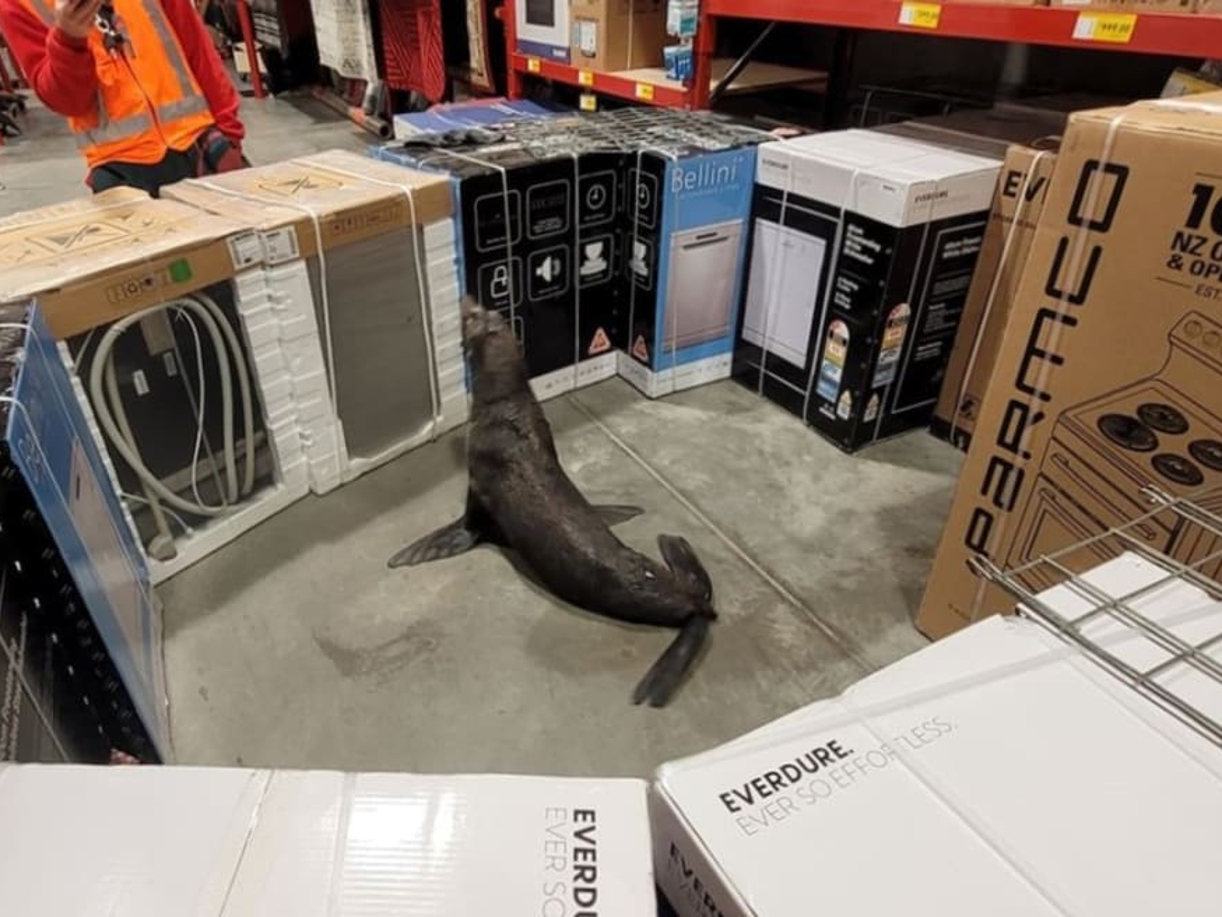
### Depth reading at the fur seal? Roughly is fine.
I'd estimate 2.1 metres.

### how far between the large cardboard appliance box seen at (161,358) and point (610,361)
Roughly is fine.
roughly 1.4 metres

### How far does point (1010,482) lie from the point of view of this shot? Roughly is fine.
1.8 metres from the camera.

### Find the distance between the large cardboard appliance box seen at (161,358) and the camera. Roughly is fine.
About 2.1 metres.

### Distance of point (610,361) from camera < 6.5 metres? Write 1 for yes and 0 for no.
1

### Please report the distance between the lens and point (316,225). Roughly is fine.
2.2 metres, roughly.

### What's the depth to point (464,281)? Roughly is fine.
That's 2.6 metres.

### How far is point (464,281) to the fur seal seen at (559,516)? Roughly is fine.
Just about 0.8 metres.

